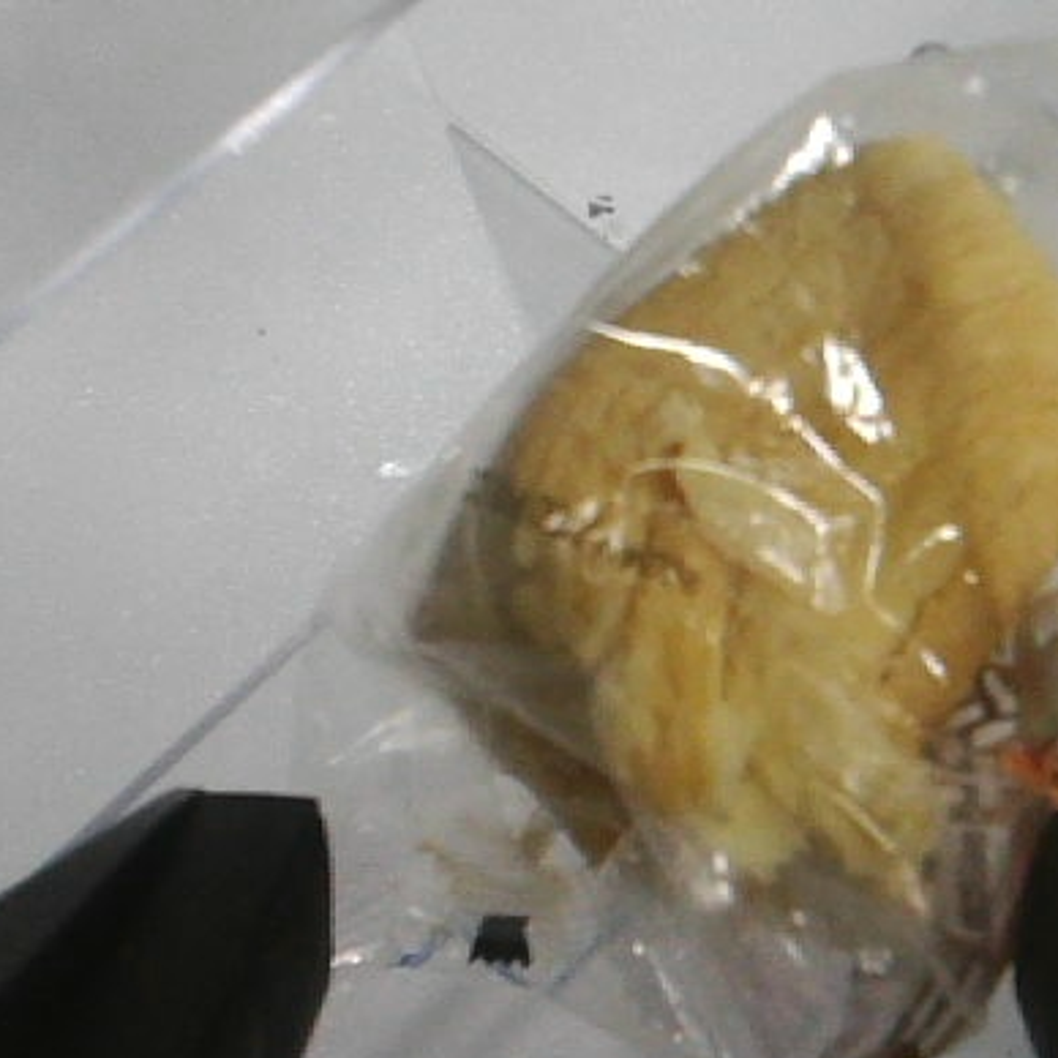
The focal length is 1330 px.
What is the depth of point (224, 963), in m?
0.089
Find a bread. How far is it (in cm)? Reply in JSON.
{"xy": [753, 538], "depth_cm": 11.8}
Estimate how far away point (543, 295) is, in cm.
33.7
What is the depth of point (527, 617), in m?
0.122
